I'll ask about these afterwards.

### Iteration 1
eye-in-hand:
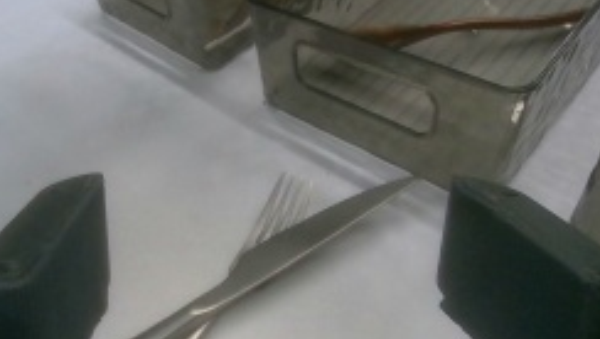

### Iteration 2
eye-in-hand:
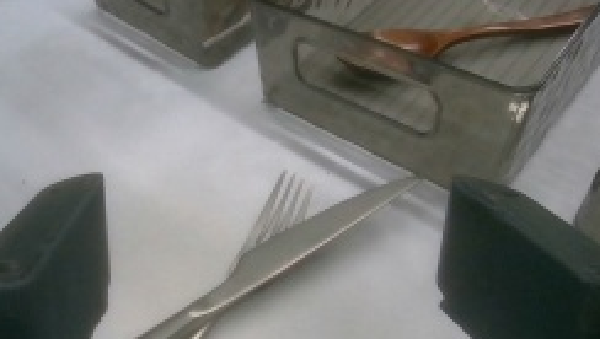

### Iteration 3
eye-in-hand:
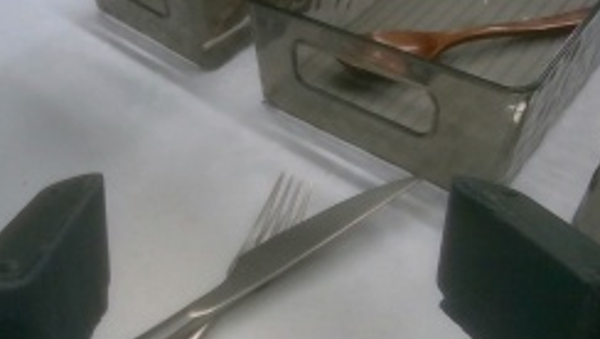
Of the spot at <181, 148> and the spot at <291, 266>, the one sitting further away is the spot at <181, 148>.
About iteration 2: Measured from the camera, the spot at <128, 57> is 382 mm away.
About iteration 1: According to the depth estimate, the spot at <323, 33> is 266 mm from the camera.
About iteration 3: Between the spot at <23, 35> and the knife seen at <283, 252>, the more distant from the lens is the spot at <23, 35>.
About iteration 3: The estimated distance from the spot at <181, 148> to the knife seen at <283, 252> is 109 mm.
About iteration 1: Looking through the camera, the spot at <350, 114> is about 295 mm away.
